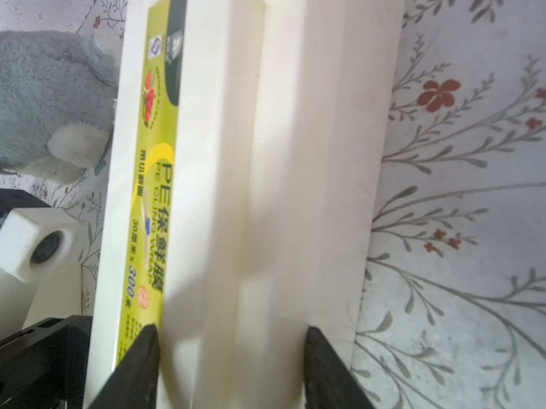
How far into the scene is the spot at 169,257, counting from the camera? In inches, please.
~3.6 inches

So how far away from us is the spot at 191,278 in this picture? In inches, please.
~3.3 inches

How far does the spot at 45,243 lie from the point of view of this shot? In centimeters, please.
~14.0 centimeters

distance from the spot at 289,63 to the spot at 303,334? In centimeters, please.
~7.5 centimeters

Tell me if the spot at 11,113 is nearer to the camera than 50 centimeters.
Yes

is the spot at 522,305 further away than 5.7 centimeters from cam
Yes

